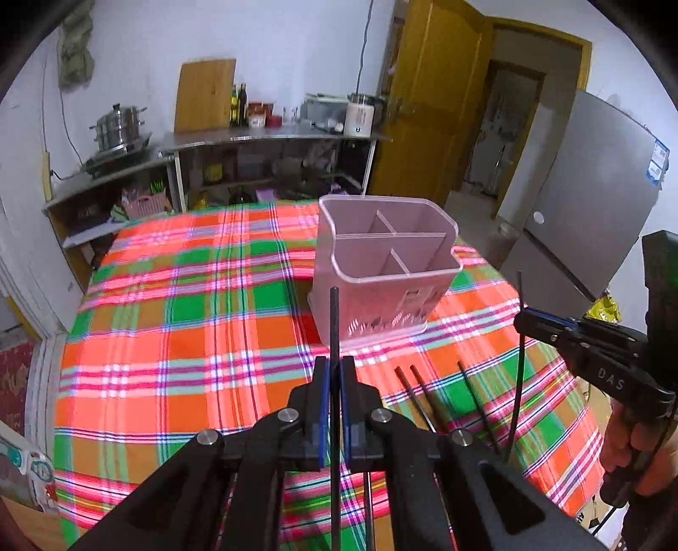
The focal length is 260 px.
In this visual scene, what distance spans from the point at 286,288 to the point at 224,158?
1.306 m

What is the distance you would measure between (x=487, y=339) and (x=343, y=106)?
1414 millimetres

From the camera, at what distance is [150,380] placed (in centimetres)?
22.0

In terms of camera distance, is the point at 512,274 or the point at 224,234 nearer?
the point at 224,234

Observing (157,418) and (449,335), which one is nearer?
(157,418)

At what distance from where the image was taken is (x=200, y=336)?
272mm

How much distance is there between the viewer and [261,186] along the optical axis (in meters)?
1.427

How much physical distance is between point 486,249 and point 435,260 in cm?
217.3

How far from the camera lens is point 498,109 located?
7.875 ft

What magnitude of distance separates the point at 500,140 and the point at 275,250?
4.189 m

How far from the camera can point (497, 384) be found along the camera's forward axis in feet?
0.925

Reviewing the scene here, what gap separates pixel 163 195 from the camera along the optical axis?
93.1 centimetres

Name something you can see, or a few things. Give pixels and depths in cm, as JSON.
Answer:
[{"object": "plaid tablecloth", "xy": [191, 318], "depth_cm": 28.4}]

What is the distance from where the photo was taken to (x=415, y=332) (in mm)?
329

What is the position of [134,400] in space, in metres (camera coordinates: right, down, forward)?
(-0.215, 0.111, 0.200)

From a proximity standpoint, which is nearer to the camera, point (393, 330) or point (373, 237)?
point (373, 237)

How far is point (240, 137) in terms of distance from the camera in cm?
95.4

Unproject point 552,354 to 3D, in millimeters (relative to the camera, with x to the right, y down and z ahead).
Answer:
(366, 97, 320)
